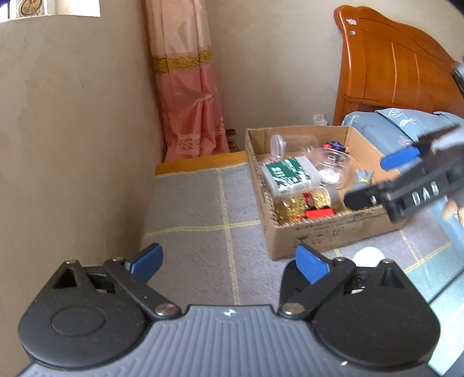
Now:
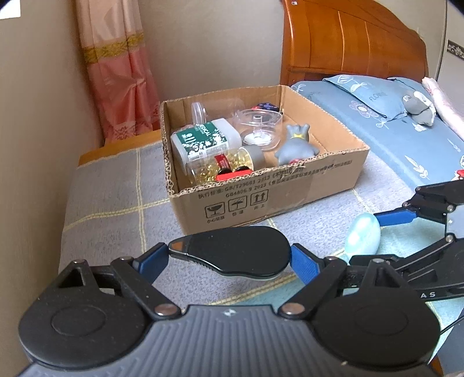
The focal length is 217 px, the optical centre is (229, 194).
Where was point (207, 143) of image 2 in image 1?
[294, 179]
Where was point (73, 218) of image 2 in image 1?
[157, 227]
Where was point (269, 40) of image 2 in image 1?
[327, 67]
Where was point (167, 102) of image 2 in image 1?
[250, 130]
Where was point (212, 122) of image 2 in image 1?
[296, 159]
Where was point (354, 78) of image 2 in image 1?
[404, 113]
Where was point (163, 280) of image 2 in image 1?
[249, 292]
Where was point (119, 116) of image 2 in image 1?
[184, 127]
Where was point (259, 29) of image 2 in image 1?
[319, 56]
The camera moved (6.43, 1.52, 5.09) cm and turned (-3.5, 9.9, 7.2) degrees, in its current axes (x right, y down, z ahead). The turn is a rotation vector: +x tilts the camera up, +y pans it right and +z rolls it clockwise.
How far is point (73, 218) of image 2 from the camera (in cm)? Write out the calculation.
In image 1: (157, 227)
Lens distortion: too large to triangulate
Depth by eye ~ 25.5 cm
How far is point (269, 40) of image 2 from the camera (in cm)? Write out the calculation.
In image 1: (327, 67)
Lens distortion: too large to triangulate
Depth by eye ~ 93.2 cm
